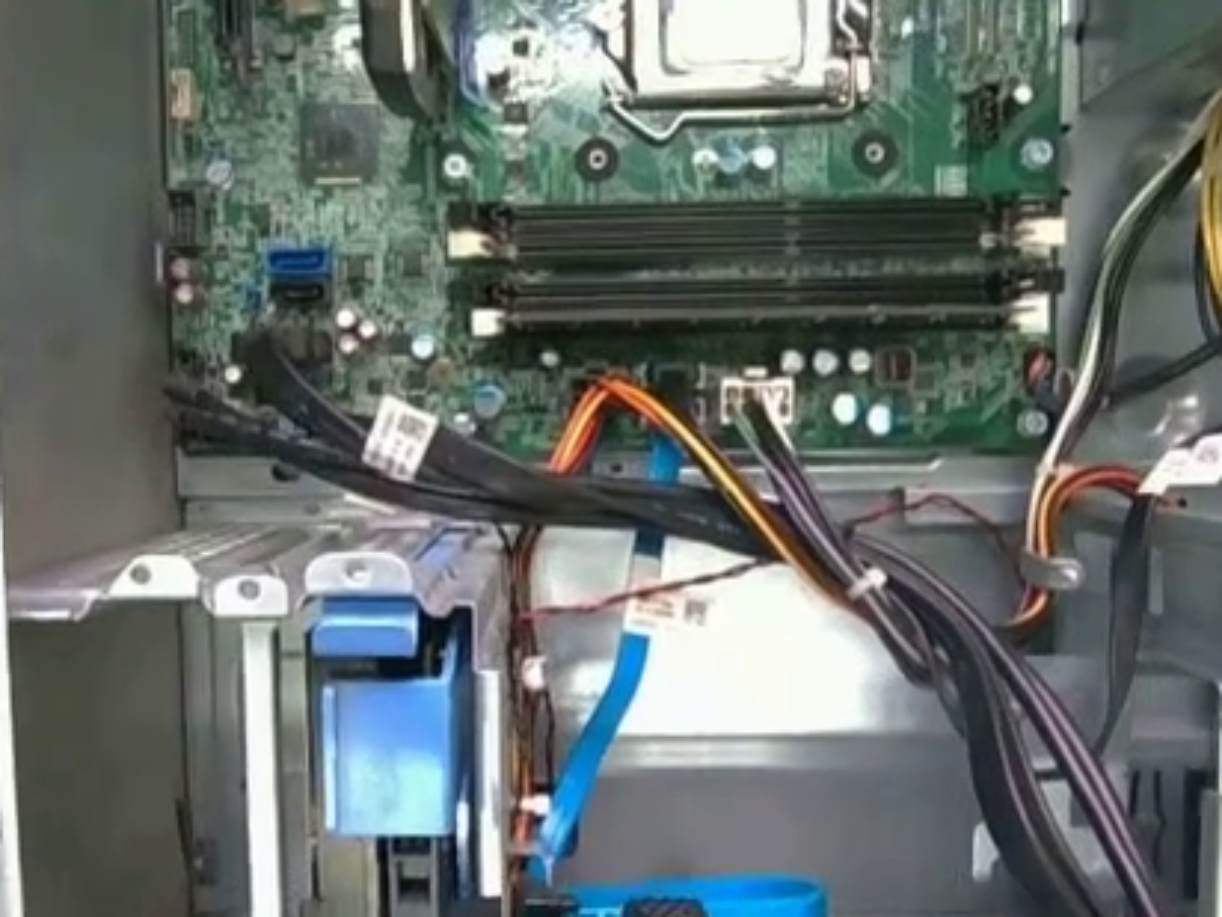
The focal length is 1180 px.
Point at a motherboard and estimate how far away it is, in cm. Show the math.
Position in the image: (656, 75)
Opposite edges: (167, 112), (1060, 112)
Size in the image = 1060 - 167 = 893 px
Physical size ≈ 24.5 cm
Distance from the camera = focal length · physical size / size in the image = 1180 · 24.5 / 893 = 32.4 cm
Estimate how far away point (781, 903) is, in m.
0.186
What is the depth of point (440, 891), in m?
0.203
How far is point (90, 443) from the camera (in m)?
0.274
